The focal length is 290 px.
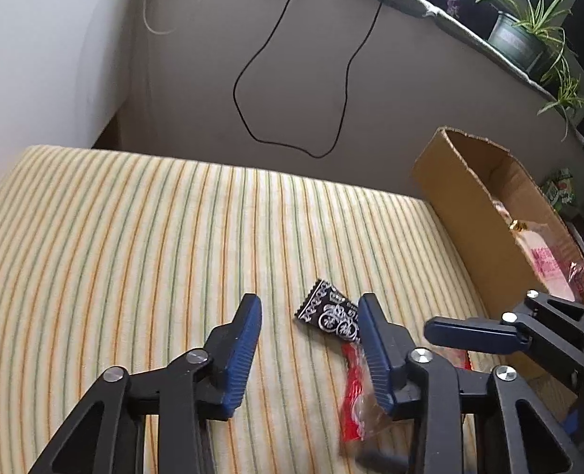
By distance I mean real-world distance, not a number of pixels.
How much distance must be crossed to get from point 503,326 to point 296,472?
126 mm

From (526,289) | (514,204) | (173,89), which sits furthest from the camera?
(173,89)

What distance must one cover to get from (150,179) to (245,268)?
0.299 ft

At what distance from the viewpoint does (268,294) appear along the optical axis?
0.162 meters

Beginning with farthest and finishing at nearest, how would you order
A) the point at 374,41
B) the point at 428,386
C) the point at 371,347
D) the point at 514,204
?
the point at 374,41 → the point at 514,204 → the point at 371,347 → the point at 428,386

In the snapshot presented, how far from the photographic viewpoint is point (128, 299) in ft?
0.433

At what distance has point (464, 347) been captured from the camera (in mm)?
128

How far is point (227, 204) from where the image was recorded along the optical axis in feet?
0.620

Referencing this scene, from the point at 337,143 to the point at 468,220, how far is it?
393 mm

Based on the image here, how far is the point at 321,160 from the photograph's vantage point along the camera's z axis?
594 millimetres

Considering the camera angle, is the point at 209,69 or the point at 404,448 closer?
the point at 404,448

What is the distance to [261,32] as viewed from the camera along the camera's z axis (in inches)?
14.57

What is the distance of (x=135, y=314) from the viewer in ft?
0.424

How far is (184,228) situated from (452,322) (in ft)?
0.531

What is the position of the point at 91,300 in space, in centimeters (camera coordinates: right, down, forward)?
(-10.6, 3.4, 12.3)

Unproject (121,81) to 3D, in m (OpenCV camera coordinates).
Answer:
(-0.294, -0.258, 0.378)

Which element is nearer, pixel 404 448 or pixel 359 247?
pixel 404 448

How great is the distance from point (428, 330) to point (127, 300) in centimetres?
16.0

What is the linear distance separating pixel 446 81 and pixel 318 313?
0.538m

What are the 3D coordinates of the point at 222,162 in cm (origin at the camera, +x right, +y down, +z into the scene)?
(-14.3, -15.0, 56.5)

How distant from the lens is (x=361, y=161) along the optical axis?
0.608 meters

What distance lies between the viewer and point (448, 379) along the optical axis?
0.208 feet

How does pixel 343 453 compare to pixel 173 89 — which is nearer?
pixel 343 453
